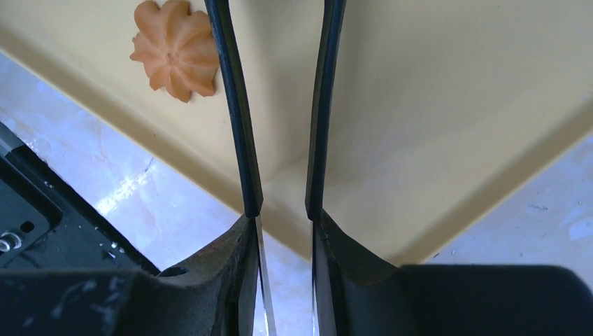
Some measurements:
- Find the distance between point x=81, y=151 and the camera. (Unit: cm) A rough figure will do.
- 18 centimeters
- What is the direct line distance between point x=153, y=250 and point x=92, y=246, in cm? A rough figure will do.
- 4 centimeters
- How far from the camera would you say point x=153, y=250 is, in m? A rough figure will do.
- 0.21 meters
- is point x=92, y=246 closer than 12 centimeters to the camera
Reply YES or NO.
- NO
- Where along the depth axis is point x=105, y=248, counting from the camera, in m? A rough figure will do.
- 0.21 meters
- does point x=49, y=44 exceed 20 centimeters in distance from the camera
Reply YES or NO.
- NO
